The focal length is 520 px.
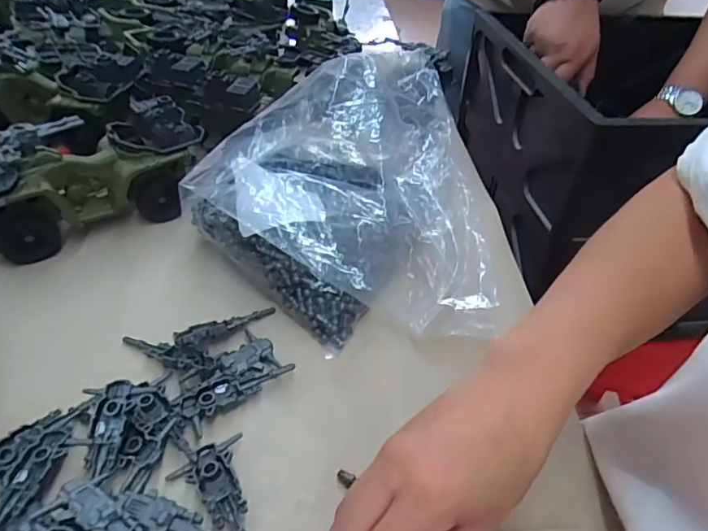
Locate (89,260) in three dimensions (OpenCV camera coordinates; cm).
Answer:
(-24.3, -0.4, 48.8)

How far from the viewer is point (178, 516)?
0.949ft

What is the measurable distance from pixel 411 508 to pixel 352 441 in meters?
0.115

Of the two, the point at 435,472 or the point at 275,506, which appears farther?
the point at 275,506

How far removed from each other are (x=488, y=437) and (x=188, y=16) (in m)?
0.742

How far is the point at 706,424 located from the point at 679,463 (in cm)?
3.0

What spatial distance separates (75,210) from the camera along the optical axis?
475 mm

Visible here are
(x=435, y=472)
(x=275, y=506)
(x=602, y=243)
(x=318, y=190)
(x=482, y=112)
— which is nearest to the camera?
(x=435, y=472)

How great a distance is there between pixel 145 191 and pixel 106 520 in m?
0.310

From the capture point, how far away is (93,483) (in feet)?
0.972

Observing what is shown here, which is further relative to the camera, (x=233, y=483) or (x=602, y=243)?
(x=602, y=243)

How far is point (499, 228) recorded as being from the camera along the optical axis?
0.553 metres

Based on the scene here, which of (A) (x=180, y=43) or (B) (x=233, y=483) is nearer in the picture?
(B) (x=233, y=483)

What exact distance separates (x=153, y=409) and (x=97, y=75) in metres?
0.373

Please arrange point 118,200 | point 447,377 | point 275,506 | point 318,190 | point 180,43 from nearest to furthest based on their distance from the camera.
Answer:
point 275,506
point 447,377
point 318,190
point 118,200
point 180,43

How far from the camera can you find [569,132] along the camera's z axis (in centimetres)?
56.0

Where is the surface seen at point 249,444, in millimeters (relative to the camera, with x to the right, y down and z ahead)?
(-65, 111, 325)

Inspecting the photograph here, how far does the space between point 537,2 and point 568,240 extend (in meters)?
0.342

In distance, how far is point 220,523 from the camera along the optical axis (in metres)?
0.286

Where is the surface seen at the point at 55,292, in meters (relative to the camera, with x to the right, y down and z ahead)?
(-0.277, 0.025, 0.493)

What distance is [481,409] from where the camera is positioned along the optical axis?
0.251 m

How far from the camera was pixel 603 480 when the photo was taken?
309 mm

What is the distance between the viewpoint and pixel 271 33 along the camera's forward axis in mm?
809
